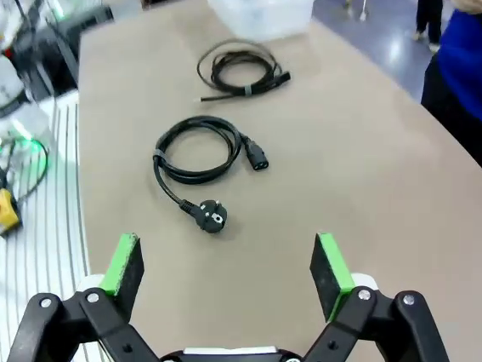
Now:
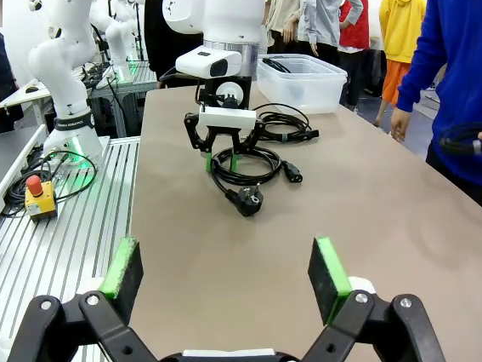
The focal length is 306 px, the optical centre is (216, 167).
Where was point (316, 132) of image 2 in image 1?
[287, 75]
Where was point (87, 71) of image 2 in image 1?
[26, 13]
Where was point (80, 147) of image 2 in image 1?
[24, 130]
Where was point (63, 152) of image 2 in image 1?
[9, 141]
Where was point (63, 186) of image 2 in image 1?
[20, 181]
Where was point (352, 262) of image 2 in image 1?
hidden
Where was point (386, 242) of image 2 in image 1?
[380, 250]
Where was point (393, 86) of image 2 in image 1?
out of view
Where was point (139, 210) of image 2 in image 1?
[93, 243]
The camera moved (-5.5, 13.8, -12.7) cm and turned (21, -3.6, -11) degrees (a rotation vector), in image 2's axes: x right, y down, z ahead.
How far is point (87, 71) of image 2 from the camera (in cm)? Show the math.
In image 1: (26, 13)
Lens distortion: too large to triangulate
Estimated depth ~ 228.7 cm
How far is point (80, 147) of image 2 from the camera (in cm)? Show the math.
In image 1: (24, 130)
Lens distortion: too large to triangulate
Estimated depth ~ 89.3 cm
